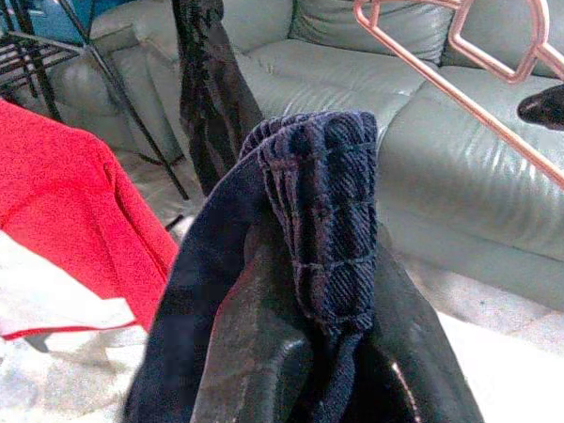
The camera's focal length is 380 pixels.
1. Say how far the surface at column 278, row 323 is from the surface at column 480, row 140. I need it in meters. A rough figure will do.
0.78 meters.
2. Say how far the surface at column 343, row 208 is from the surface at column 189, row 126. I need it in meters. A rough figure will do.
0.66 meters.
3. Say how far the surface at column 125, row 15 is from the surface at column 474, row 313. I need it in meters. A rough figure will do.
1.18 meters.
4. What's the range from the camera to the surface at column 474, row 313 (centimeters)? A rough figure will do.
89 centimeters.
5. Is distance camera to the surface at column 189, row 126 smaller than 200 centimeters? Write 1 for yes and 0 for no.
1
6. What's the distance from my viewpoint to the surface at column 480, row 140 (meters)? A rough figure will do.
0.72 meters.
